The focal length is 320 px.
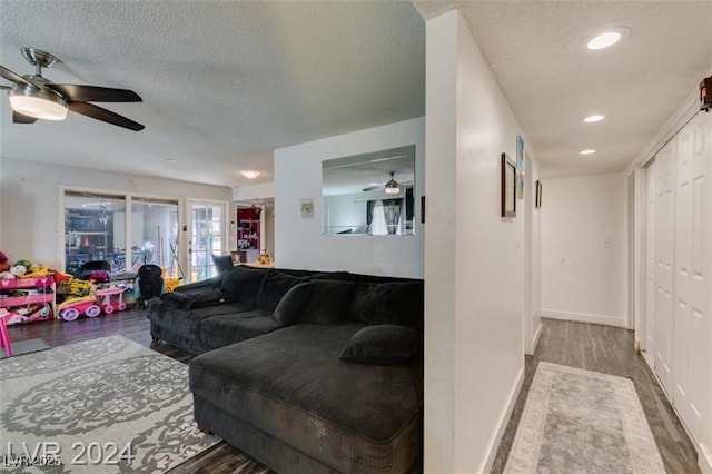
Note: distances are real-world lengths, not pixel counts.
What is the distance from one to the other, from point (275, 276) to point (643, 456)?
322cm

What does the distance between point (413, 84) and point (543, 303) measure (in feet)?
14.4

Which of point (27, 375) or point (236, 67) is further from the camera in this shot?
point (27, 375)

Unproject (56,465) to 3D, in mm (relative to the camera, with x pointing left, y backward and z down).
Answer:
(1669, -1769, 1272)

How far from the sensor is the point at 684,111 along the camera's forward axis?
7.16 feet

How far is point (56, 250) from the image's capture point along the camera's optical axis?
516 centimetres

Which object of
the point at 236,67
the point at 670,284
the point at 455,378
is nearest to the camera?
the point at 455,378

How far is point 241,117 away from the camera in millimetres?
3070

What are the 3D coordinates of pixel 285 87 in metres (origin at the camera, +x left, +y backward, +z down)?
(0.54, -2.44, -1.15)

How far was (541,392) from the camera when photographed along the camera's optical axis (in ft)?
8.71

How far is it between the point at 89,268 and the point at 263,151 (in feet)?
13.0

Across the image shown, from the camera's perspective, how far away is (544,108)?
2.36m

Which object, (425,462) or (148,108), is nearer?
(425,462)

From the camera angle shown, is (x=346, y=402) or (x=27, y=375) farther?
(x=27, y=375)

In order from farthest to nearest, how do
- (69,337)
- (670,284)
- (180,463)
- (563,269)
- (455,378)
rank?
(563,269), (69,337), (670,284), (180,463), (455,378)

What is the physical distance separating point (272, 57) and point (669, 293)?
11.6 ft

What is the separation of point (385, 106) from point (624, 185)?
399 centimetres

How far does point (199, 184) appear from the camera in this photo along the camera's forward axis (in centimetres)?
697

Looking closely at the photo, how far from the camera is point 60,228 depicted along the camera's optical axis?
5188mm

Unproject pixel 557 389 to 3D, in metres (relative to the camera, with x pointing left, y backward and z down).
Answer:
(-1.71, -2.69, 1.29)

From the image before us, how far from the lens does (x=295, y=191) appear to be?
407 cm

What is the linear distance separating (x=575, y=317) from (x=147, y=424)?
548 centimetres

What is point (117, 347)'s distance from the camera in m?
3.61
